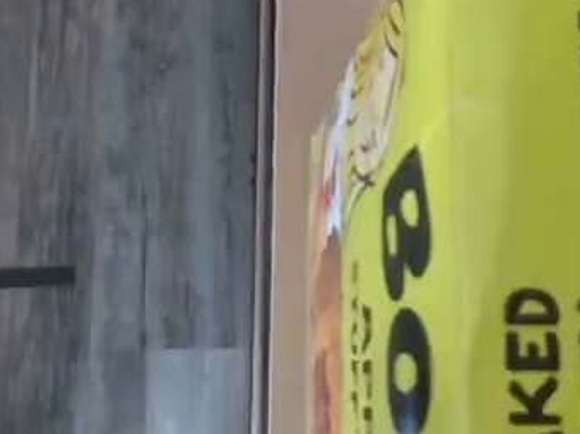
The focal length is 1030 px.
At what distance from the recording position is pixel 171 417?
3.236 feet

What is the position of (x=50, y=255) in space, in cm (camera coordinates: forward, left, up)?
(101.4, 23.1, -3.6)

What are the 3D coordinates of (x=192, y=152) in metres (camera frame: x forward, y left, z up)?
(1.043, 0.098, 0.065)

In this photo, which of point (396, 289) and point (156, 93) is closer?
point (396, 289)

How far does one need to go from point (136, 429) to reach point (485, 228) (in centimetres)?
88.8

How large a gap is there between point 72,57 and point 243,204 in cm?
23.2

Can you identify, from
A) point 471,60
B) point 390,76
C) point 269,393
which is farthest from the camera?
point 269,393

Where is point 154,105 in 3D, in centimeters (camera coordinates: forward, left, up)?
(105.2, 13.8, 11.4)

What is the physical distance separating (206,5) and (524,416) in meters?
0.989

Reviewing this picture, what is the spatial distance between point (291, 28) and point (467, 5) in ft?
0.540

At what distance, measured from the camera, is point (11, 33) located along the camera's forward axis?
106.1cm

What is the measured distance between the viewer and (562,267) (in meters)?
0.131

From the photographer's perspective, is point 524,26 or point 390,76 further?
point 390,76

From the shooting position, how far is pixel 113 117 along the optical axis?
1.047m

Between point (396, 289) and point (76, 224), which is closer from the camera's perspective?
point (396, 289)

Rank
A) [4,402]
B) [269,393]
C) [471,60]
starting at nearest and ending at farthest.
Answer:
[471,60] < [269,393] < [4,402]

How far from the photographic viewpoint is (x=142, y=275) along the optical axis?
1.014 meters

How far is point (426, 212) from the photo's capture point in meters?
0.142

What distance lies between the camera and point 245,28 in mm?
1076

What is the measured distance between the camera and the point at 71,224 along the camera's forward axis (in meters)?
1.021

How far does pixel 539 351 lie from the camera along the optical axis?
0.129 metres

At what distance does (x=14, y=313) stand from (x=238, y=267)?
21.5cm
